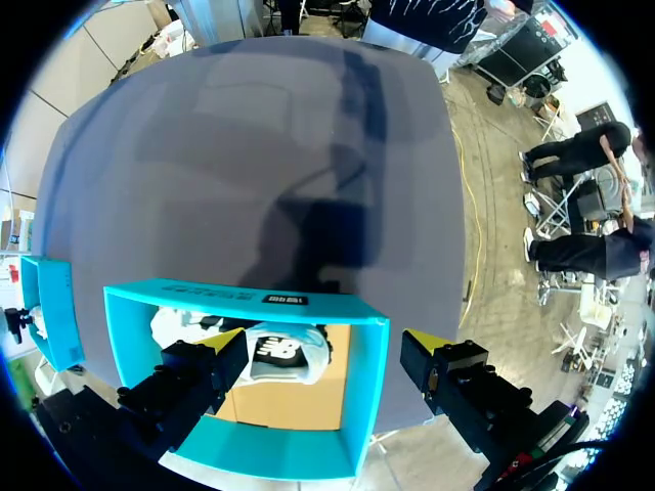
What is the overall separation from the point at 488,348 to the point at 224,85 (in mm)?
2137

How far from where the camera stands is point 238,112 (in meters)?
0.340

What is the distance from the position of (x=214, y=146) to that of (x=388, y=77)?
423 mm

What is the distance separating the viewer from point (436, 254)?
1.217ft

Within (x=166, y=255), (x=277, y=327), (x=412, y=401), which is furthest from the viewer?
(x=412, y=401)

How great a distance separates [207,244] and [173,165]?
18.6 centimetres

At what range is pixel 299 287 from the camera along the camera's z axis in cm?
34.1

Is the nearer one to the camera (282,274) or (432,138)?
(282,274)

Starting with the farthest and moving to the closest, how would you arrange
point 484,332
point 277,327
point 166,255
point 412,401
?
point 484,332 → point 412,401 → point 166,255 → point 277,327

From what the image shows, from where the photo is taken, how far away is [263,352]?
0.283m

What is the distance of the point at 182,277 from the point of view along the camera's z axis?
1.044 ft

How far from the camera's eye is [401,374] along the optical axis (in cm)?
35.6

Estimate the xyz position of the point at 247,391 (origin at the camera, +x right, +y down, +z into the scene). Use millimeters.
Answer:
(-145, 259, 317)

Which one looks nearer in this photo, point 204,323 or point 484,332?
point 204,323

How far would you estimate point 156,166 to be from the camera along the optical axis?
0.317 m

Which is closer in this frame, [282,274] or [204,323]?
[204,323]

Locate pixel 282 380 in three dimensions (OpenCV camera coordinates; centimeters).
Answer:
(-5.7, 17.3, 24.8)

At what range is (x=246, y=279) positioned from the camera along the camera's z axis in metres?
0.332

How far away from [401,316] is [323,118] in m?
0.395

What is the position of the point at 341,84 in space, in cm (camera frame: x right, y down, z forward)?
(3.3, -35.6, 36.5)

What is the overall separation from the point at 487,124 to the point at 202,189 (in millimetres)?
2263

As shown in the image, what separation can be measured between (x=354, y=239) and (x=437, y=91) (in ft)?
1.532

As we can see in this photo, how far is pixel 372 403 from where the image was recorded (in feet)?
0.686
